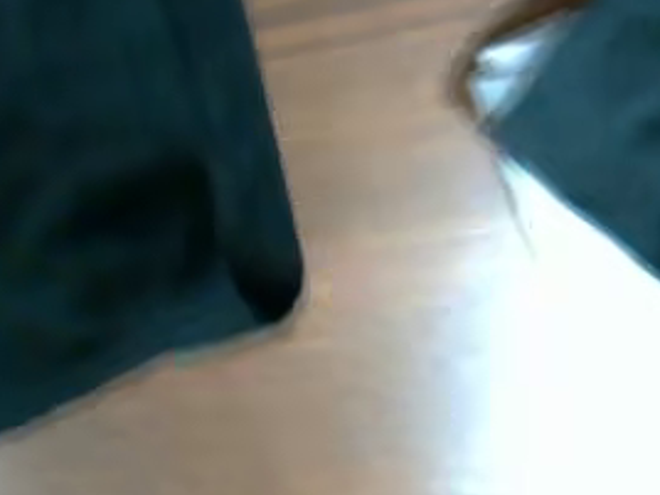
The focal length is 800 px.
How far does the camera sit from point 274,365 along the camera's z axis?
297 millimetres

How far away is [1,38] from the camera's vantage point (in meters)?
0.24

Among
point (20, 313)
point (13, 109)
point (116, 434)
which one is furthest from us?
point (116, 434)

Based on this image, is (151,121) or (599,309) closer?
(151,121)

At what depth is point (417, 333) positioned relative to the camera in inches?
11.69

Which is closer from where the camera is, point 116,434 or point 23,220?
point 23,220

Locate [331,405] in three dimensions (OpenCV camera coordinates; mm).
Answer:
(0, 60, 305)

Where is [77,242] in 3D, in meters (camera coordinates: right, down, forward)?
(-0.088, -0.002, 0.270)

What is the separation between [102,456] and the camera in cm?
30.6

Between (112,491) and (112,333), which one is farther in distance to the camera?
(112,491)

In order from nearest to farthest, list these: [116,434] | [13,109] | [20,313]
[13,109] < [20,313] < [116,434]

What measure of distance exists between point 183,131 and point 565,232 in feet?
0.44

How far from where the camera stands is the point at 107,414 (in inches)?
11.78

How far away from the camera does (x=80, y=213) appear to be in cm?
26.7

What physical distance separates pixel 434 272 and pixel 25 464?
6.95 inches

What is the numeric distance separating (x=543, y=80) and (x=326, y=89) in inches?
2.61

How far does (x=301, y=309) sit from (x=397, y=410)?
5.7 centimetres

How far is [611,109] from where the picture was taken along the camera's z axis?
0.836ft

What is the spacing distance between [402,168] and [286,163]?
3.9cm

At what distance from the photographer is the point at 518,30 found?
0.849 ft

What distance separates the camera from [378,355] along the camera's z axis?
11.78 inches

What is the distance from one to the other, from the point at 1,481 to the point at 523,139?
0.24m

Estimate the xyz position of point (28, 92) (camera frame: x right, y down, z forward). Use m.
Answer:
(-0.098, -0.050, 0.252)
